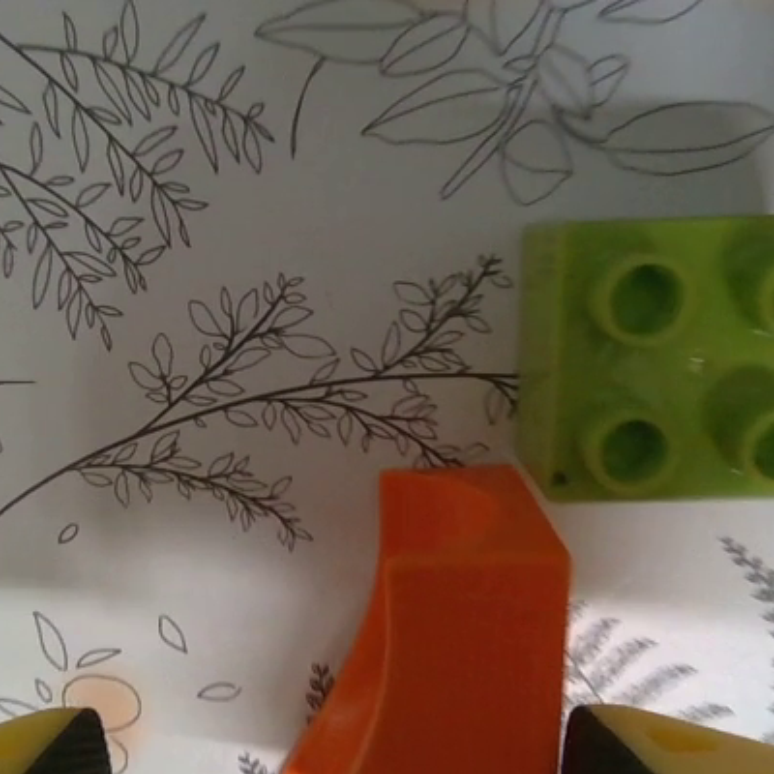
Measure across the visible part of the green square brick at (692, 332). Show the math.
True size ≈ 3.1 cm
Edge pixels: (692, 219), (692, 500)
Size in pixels = 500 − 219 = 281 px
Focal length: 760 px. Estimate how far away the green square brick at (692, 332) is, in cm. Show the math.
Distance from the camera = focal length × true size / size in pixels = 760 × 3.1 / 281 = 8.4 cm
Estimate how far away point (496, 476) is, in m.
0.102
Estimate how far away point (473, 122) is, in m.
0.093
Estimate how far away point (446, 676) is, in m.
0.081
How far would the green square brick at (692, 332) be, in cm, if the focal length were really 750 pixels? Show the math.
Distance from the camera = focal length × true size / size in pixels = 750 × 3.1 / 281 = 8.3 cm
